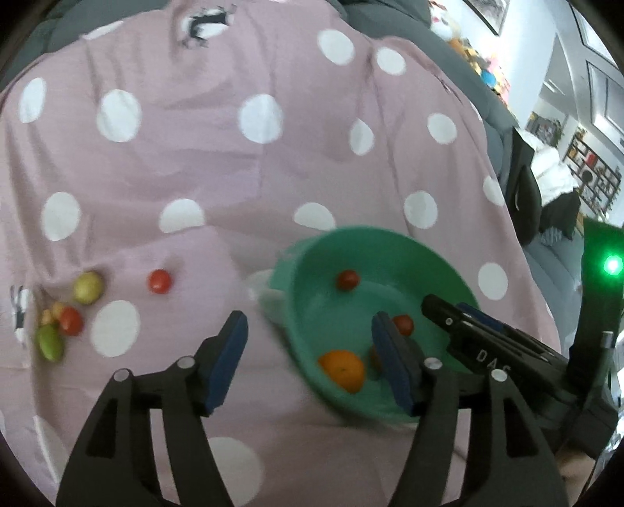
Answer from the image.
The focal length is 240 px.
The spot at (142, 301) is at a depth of 22 centimetres.
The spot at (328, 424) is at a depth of 15 centimetres.
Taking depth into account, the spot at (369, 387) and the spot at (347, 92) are 42 centimetres apart.
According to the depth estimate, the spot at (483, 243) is 37 centimetres from the camera.
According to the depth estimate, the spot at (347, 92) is 32 centimetres from the camera.
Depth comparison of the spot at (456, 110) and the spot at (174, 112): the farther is the spot at (456, 110).
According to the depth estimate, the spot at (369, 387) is 20 centimetres from the camera.
